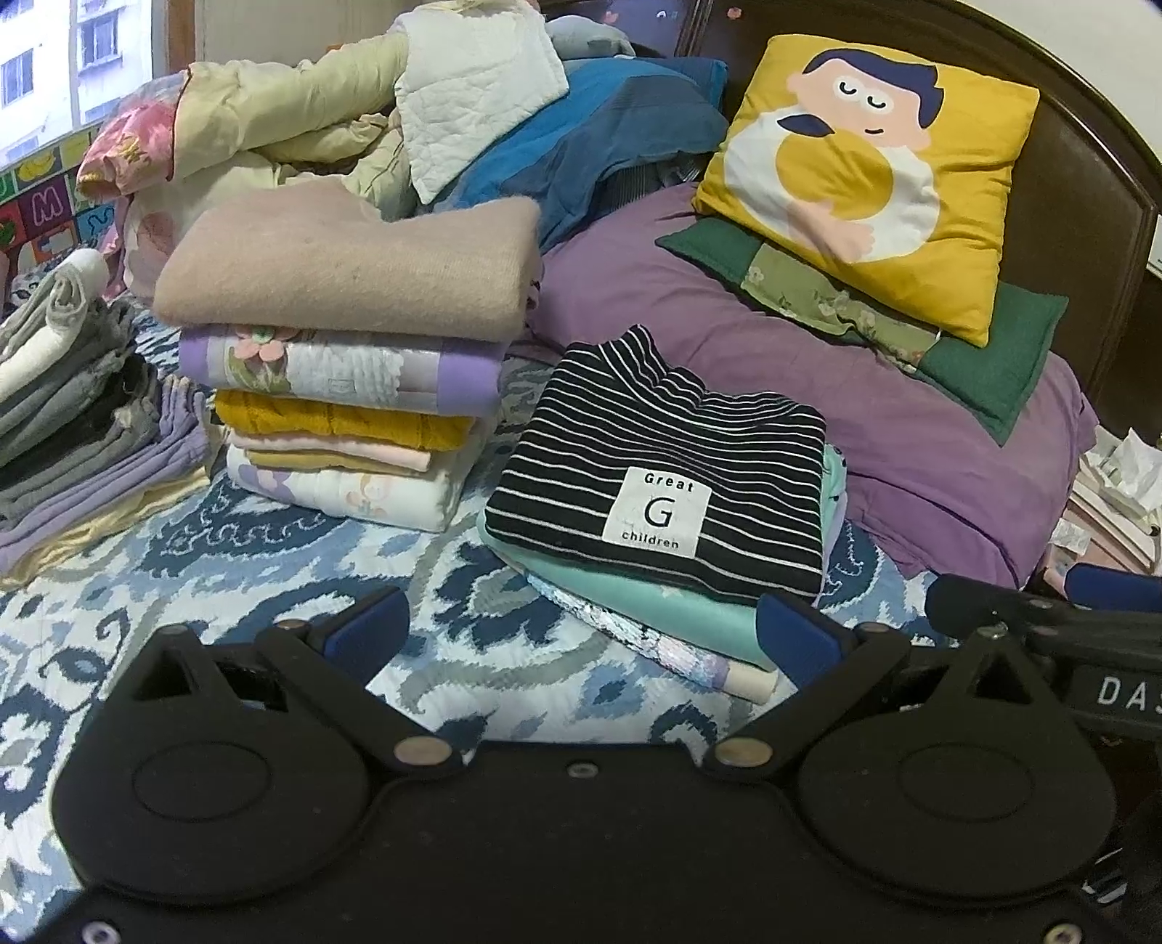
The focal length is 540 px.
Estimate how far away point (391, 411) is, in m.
0.310
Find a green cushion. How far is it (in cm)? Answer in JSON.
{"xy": [996, 349], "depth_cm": 39.3}
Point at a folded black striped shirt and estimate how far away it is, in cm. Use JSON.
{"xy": [676, 473], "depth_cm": 28.3}
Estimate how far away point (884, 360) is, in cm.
44.9
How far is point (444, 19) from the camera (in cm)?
59.5
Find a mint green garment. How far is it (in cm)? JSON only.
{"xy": [654, 603], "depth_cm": 28.0}
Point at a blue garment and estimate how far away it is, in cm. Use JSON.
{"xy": [582, 146], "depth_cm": 54.0}
